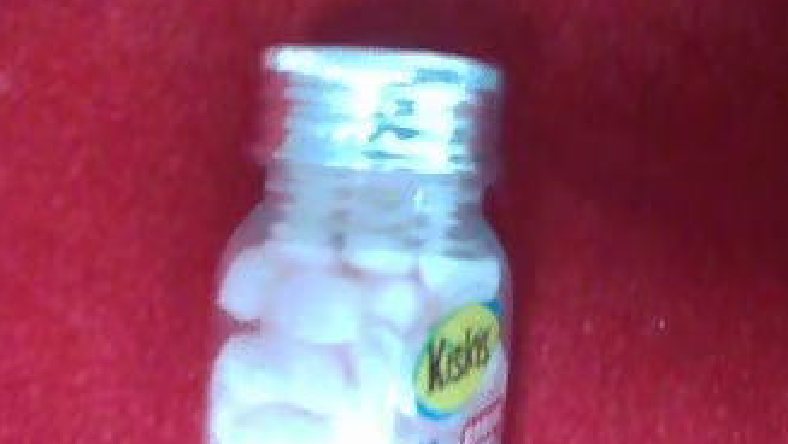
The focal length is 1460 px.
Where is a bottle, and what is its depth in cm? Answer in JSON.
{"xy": [360, 319], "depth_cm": 17.6}
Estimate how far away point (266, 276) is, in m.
0.18
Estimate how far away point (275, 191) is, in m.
0.18
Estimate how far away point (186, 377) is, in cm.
21.3
